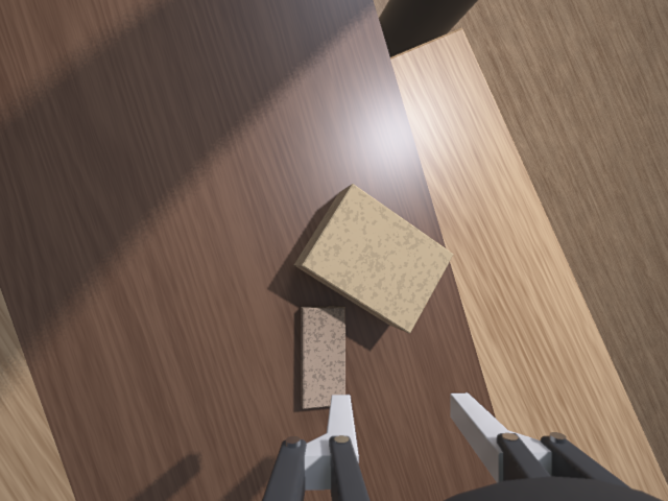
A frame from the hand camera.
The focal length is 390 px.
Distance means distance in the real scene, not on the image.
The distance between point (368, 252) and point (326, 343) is 0.07 m.
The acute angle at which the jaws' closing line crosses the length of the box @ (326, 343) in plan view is 90°.
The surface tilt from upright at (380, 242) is 90°.
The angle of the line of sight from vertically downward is 14°.
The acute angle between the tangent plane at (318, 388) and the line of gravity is 90°.
